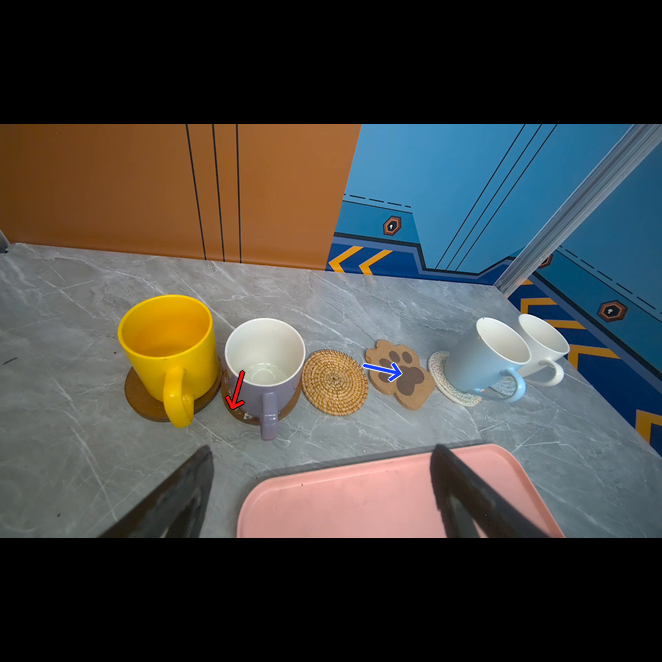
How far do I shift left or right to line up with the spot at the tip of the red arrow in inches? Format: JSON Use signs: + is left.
{"left_in": 4.3}
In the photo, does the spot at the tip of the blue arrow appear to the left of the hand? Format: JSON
{"estimate": false}
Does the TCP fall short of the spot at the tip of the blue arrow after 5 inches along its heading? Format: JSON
{"estimate": true}
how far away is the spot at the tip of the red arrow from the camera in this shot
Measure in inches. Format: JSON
{"estimate_in": 11.5}
